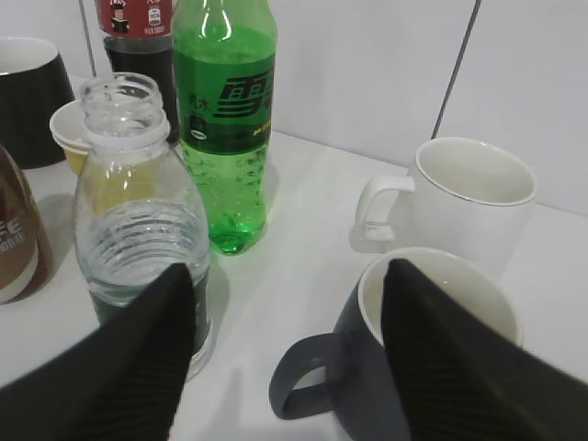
Is the cestbon at <138, 230> less than 12 inches from the camera?
[A] No
[B] Yes
[B]

ok so the spot at pixel <283, 422> and the spot at pixel <480, 342>, which one is further away from the camera in this shot
[A] the spot at pixel <480, 342>
[B] the spot at pixel <283, 422>
[B]

Is the spot at pixel <162, 39> out past 22 inches from the camera?
[A] Yes
[B] No
[B]

Tell me the distance from the viewpoint to the spot at pixel <441, 372>.
[A] 2 inches
[B] 3 inches
[B]

Give me the depth of the spot at pixel <96, 367>.
[A] 1 inch
[B] 3 inches
[C] 2 inches
[B]

For this image, determine the depth of the spot at pixel <130, 108>.
[A] 4 inches
[B] 7 inches
[C] 18 inches
[D] 11 inches
[B]

Looking at this photo, what's the depth of the spot at pixel <150, 269>?
[A] 3 inches
[B] 5 inches
[C] 2 inches
[D] 8 inches
[D]

